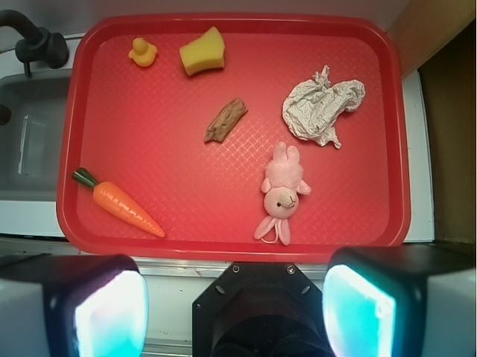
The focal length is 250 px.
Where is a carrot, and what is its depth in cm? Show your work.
Pixel: (122, 205)
Edges: (76, 170), (159, 237)
Span in the image = √((159 - 76)² + (237 - 170)²) = 107 px
Physical span ≈ 12.3 cm
Distance from the camera = focal length · physical span / span in the image = 250 · 12.3 / 107 = 28.7 cm
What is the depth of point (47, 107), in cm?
30.9
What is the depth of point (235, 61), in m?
0.306
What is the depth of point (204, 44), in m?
0.288
